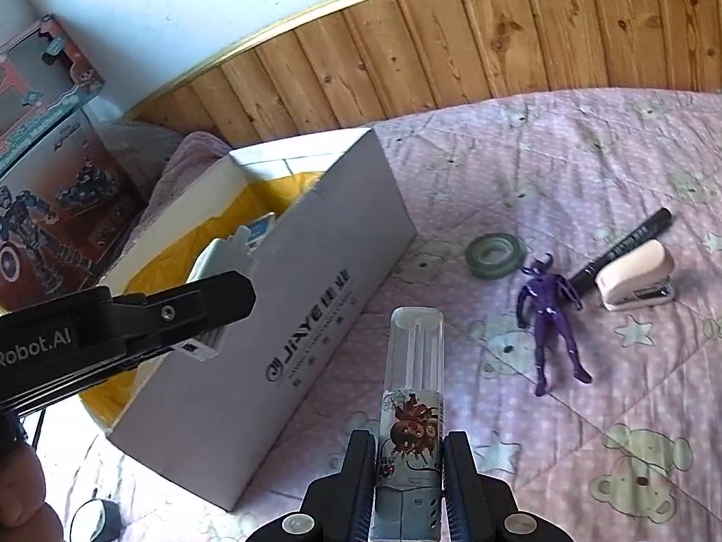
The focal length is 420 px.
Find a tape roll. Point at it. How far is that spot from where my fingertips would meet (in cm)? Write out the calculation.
Where the fingertips would meet: at (410, 450), depth ≈ 12.9 cm
Tape roll: at (495, 253), depth ≈ 34.8 cm
Ahead = object depth - fingertip depth = 34.8 - 12.9 = 21.9 cm
Right of the fingertips ≈ 7.4 cm
Down from the fingertips ≈ -10.4 cm
Distance = √(ahead² + right² + down²) = √(21.9² + 7.4² + (-10.4)²) = 25.3 cm
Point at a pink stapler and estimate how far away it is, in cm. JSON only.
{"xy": [637, 277], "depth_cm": 25.2}
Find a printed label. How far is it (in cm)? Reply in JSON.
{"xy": [412, 411], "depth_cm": 12.1}
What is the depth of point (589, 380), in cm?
24.4
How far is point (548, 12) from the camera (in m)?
0.43
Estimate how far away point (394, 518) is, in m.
0.10
